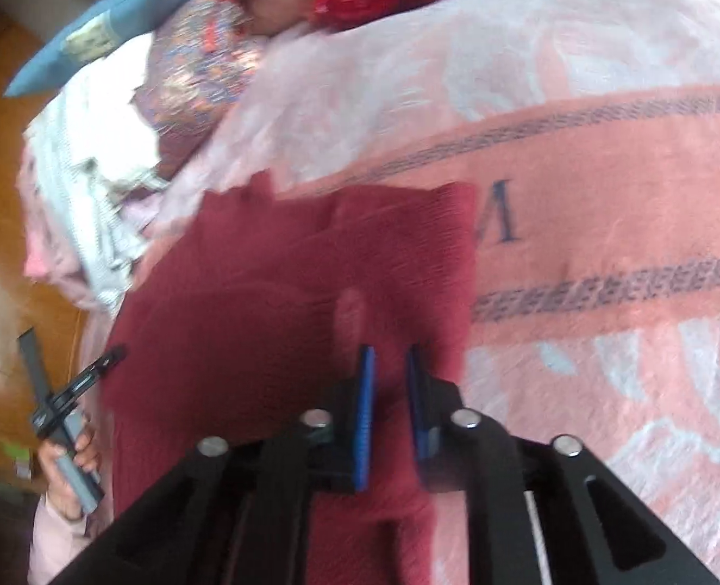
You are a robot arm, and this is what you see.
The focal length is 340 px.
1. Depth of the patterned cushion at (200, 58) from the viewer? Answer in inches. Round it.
14
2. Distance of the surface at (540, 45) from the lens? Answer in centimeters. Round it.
18
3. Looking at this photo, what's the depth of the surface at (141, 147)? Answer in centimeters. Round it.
37
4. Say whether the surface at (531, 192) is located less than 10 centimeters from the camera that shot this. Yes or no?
no
